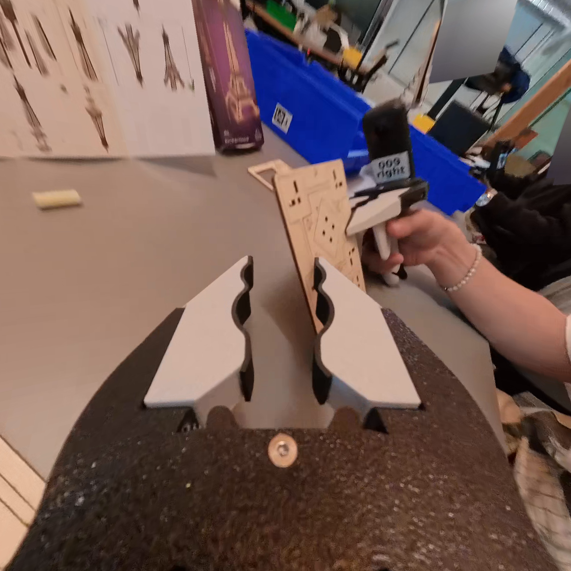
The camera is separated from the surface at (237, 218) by 26.7 cm.
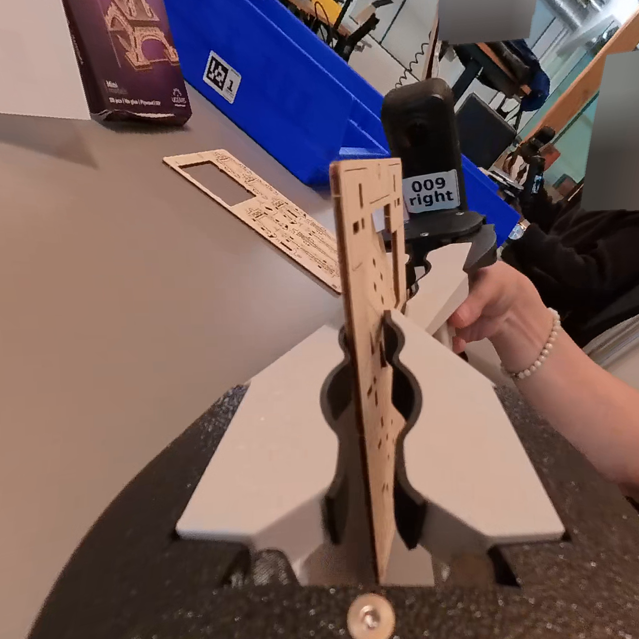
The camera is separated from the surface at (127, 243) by 24.0 cm.
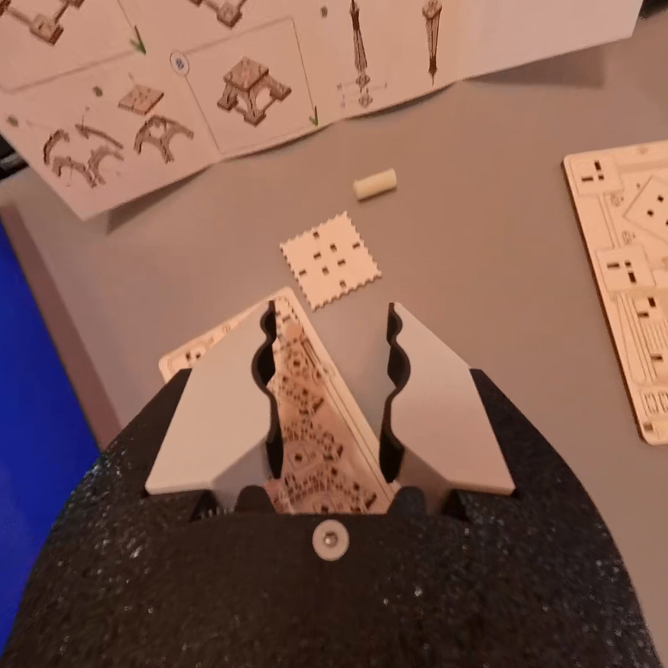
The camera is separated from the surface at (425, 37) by 17.7 cm.
